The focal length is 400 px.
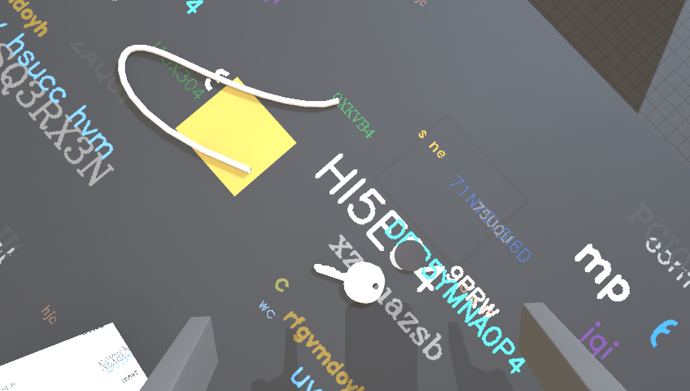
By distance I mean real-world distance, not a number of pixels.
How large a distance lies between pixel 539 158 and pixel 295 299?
0.609 feet

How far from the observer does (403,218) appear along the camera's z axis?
265 mm

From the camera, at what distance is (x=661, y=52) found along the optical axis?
3.509 feet

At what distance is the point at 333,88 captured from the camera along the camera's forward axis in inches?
10.73

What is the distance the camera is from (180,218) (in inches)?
10.30

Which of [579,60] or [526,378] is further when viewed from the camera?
[579,60]

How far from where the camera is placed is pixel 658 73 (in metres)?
1.064

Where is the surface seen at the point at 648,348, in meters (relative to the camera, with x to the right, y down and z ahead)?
(0.195, 0.098, 0.260)

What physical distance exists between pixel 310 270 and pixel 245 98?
0.122 m

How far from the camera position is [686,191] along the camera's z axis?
27.1 cm

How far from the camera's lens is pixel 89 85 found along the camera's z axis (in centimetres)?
26.9

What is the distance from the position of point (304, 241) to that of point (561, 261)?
168 millimetres

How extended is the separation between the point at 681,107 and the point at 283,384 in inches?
49.85

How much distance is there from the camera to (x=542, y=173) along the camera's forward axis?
0.270 metres

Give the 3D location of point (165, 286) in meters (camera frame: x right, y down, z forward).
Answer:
(-0.114, 0.058, 0.257)
